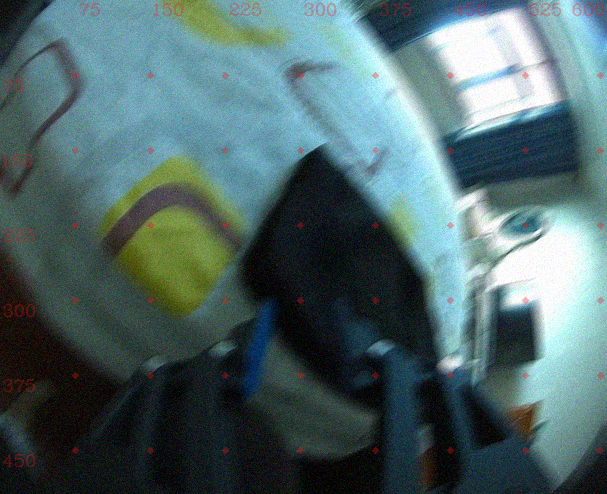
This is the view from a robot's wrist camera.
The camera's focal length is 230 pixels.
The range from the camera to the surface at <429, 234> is 526 mm.
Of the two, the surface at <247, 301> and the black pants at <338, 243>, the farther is the black pants at <338, 243>.
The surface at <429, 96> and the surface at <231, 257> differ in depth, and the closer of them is the surface at <231, 257>.
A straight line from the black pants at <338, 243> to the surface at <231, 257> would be 98 mm long.
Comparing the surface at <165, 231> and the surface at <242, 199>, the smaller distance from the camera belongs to the surface at <165, 231>.
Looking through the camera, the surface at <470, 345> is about 1535 mm away.
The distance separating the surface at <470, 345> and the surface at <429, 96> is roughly 2834 mm.
